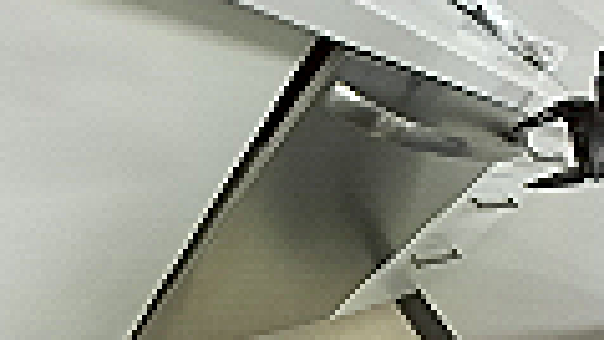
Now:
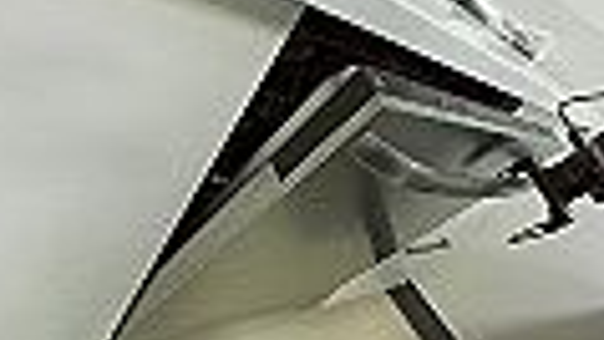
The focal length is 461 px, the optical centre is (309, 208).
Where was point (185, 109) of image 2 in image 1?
[196, 130]
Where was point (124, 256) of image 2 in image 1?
[135, 270]
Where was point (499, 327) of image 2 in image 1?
[509, 339]
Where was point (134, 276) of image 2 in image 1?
[144, 289]
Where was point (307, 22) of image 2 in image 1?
[316, 45]
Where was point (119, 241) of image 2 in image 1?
[130, 255]
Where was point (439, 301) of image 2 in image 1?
[447, 312]
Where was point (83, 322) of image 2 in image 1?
[94, 333]
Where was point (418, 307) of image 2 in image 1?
[427, 316]
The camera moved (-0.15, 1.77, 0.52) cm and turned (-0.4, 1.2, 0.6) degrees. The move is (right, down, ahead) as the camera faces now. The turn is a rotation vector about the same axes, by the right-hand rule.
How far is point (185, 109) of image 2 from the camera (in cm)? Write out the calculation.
In image 1: (196, 130)
Lens distortion: small
Corrected for the turn = (196, 130) rotated by (0.4, -1.2, -0.6) degrees = (185, 128)
Parallax in y = 128 - 109 = 19 px
Pixels from centre = 128 - 208 = -80 px
Depth = (focal length * move down - pixels from centre * move ahead) / parallax = (461 * 1.77 - (-80) * 0.52) / 19 = (815.97 - (-41.6)) / 19 = 857.57 / 19 = 45.1 cm
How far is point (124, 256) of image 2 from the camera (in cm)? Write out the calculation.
In image 1: (135, 270)
Lens distortion: small
Corrected for the turn = (135, 270) rotated by (0.4, -1.2, -0.6) degrees = (125, 269)
Parallax in y = 269 - 256 = 13 px
Pixels from centre = 269 - 208 = 61 px
Depth = (focal length * move down - pixels from centre * move ahead) / parallax = (461 * 1.77 - 61 * 0.52) / 13 = (815.97 - 31.72) / 13 = 784.25 / 13 = 60.3 cm
